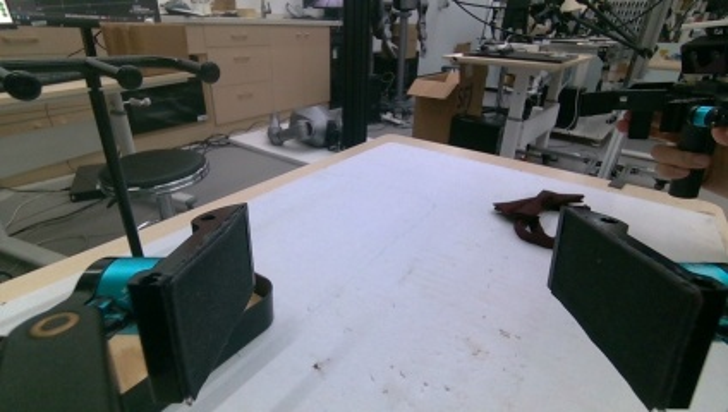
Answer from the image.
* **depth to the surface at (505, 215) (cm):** 46
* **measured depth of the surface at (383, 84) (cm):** 361
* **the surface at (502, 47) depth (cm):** 222
